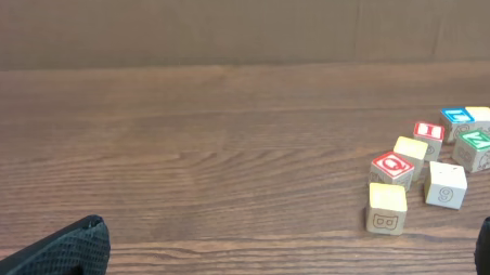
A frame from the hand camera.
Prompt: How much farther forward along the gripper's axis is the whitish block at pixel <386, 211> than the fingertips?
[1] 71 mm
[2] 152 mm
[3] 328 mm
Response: [2]

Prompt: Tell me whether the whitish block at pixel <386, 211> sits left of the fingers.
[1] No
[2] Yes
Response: [1]

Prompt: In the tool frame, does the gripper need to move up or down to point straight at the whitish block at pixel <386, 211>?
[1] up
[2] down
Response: [2]

